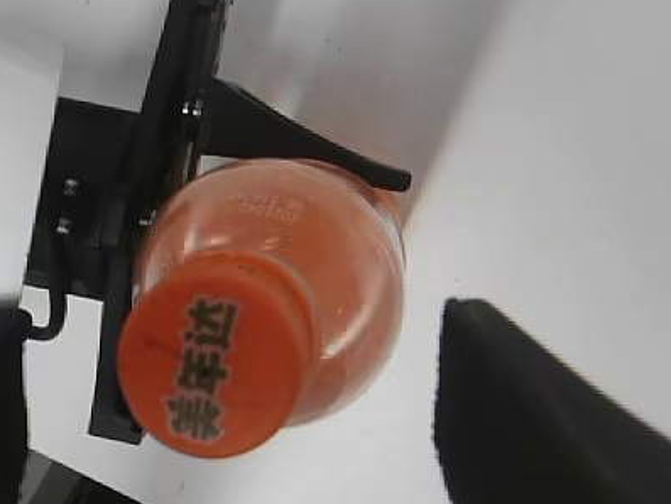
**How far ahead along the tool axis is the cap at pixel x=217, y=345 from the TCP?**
5 millimetres

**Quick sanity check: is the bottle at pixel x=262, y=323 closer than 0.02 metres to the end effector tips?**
yes

